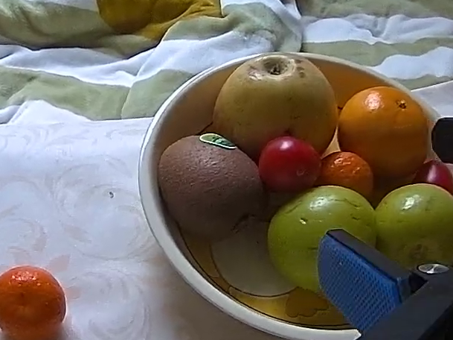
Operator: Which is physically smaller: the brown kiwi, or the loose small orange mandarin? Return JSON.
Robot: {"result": "loose small orange mandarin"}
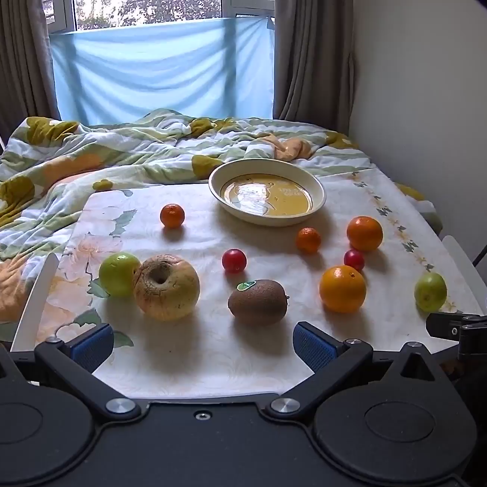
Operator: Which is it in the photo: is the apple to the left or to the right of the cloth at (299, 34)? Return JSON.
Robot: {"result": "left"}
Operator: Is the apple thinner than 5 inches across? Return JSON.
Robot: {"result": true}
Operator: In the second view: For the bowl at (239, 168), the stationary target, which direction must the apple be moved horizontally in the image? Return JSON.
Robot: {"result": "right"}
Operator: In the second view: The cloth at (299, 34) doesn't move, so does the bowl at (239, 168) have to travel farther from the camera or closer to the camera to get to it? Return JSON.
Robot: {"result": "farther"}
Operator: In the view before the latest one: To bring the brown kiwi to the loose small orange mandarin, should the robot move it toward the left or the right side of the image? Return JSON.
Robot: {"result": "left"}
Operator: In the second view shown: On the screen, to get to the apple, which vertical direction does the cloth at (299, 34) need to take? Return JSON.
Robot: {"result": "down"}
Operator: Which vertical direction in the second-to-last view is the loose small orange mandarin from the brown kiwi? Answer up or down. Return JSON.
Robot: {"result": "down"}
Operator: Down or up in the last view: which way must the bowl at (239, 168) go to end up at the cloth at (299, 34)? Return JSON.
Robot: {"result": "up"}
